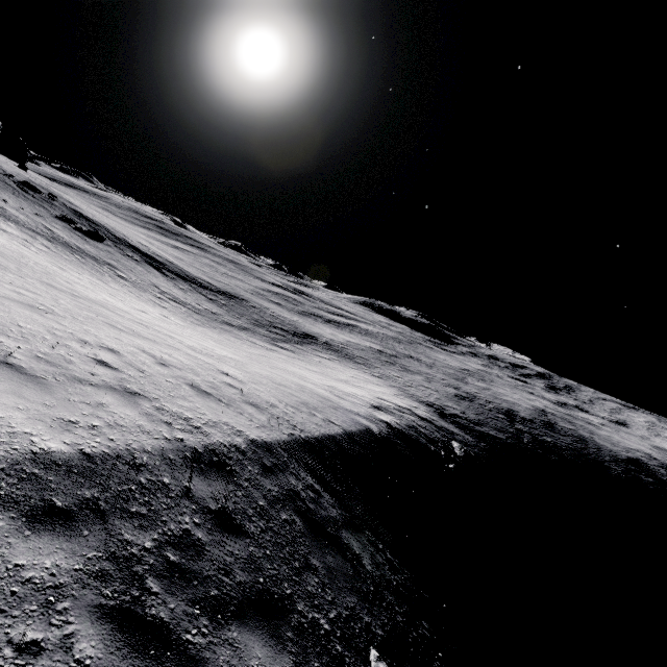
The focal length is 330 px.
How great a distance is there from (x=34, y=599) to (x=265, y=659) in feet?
8.81

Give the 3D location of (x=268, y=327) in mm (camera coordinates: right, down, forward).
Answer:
(-8423, -741, 43125)

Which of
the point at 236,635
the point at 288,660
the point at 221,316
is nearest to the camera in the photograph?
the point at 236,635

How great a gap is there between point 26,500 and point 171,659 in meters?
2.10

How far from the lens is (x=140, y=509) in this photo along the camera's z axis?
4184 mm

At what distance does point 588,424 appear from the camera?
69375 mm

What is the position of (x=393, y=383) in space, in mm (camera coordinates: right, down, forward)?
(7255, 5993, 40375)

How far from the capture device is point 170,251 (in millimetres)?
64750

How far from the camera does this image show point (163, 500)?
4535mm

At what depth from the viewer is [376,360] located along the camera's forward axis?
5162cm

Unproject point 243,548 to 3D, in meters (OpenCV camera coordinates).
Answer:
(-1.36, 3.25, 5.04)

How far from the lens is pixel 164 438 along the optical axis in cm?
546

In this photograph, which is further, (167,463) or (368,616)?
(368,616)

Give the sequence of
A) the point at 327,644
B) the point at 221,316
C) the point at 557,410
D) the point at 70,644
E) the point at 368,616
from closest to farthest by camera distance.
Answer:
the point at 70,644
the point at 327,644
the point at 368,616
the point at 221,316
the point at 557,410

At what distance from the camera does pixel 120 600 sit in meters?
3.28

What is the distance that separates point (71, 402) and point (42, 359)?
4.60 ft

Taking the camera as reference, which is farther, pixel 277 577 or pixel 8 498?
pixel 277 577

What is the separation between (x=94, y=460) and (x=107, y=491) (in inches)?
17.7

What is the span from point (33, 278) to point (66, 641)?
43.1 ft

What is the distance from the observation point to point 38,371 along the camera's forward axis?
5.21 meters

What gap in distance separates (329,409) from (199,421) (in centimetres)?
934

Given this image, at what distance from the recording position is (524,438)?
4266 centimetres
